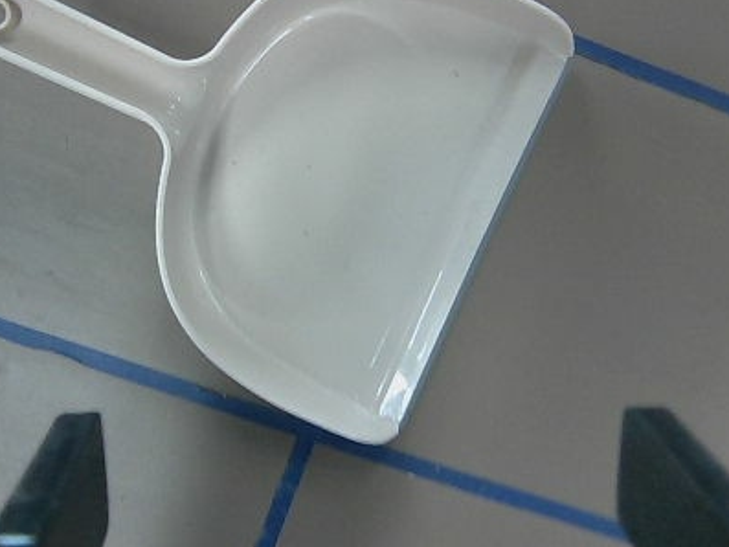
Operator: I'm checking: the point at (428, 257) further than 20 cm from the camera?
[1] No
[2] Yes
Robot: [2]
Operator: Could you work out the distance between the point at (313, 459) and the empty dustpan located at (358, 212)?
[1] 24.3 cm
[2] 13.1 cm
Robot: [2]
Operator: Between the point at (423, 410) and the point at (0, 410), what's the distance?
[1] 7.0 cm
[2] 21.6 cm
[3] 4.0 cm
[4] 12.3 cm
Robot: [2]
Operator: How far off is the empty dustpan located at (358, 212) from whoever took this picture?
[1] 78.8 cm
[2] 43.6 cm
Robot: [2]
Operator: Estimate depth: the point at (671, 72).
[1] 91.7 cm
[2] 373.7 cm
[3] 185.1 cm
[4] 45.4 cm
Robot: [4]
